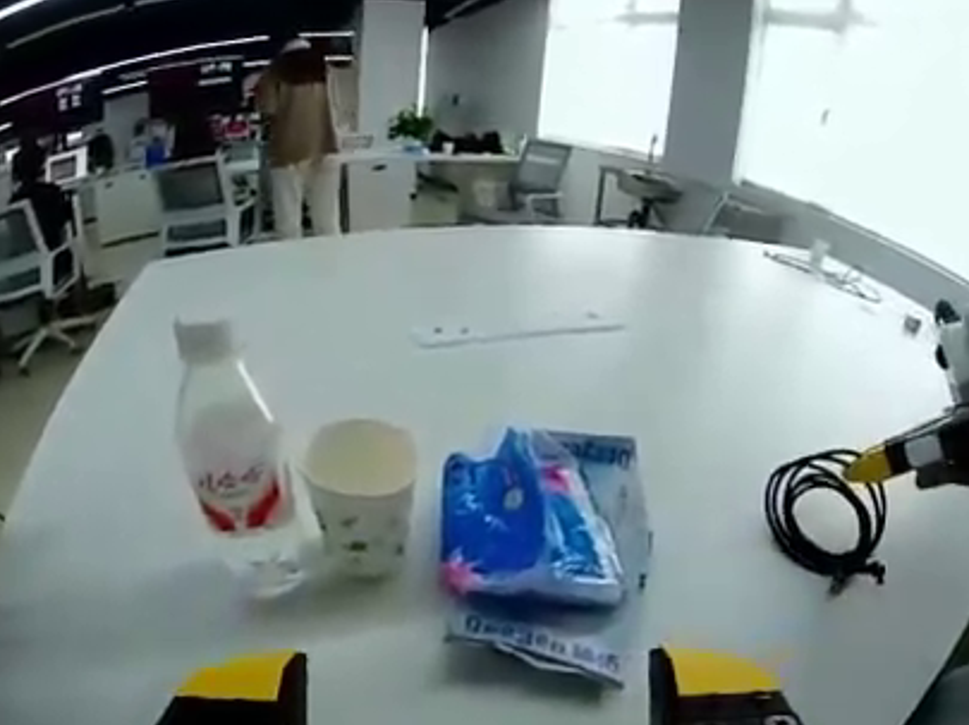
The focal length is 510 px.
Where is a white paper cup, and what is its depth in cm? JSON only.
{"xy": [357, 496], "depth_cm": 25.1}
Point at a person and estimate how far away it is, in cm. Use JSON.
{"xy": [293, 135], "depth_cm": 205.3}
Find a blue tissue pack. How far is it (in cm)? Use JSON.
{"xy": [534, 527], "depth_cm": 28.7}
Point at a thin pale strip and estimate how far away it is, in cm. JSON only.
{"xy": [517, 329], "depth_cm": 62.3}
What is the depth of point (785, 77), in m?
1.887
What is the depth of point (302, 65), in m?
1.853
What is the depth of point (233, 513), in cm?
23.0
